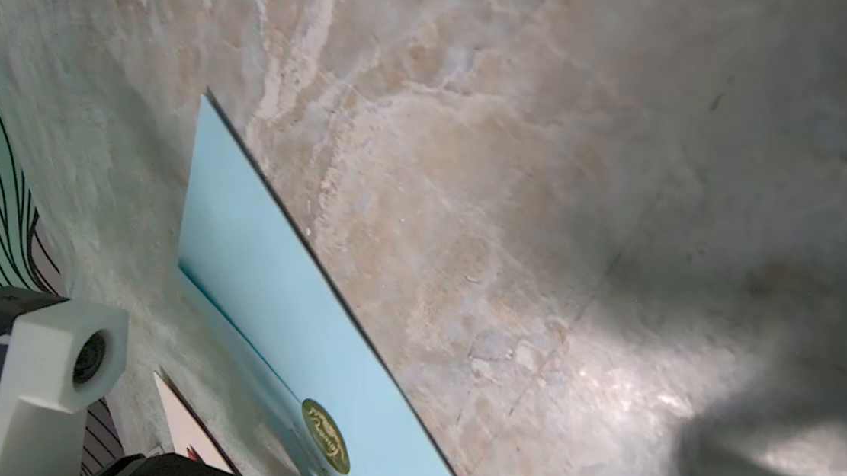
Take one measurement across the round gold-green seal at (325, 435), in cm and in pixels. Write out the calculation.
True span ≈ 3.1 cm
Edge pixels: (306, 400), (347, 474)
Span in the image = √((347 − 306)² + (474 − 400)²) = 85 px
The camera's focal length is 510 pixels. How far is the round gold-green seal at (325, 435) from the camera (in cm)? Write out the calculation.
Depth = focal length × true span / span in the image = 510 × 3.1 / 85 = 18.6 cm
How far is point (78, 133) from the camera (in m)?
0.303
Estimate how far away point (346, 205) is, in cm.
14.1
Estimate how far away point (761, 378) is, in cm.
8.2
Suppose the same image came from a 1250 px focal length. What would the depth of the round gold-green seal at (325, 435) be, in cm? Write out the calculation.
Depth = focal length × true span / span in the image = 1250 × 3.1 / 85 = 45.6 cm
